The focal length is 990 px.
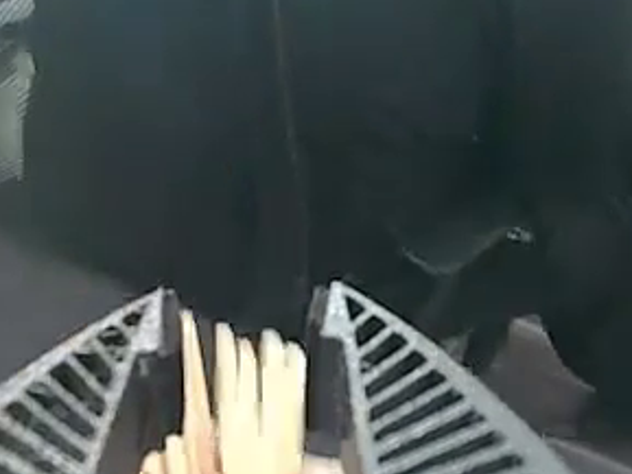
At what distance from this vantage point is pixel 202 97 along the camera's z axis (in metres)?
0.662

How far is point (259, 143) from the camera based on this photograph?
0.670 meters

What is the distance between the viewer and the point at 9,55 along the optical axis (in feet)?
2.439

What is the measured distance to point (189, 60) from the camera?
64.5 centimetres

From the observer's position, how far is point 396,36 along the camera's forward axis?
0.646 m
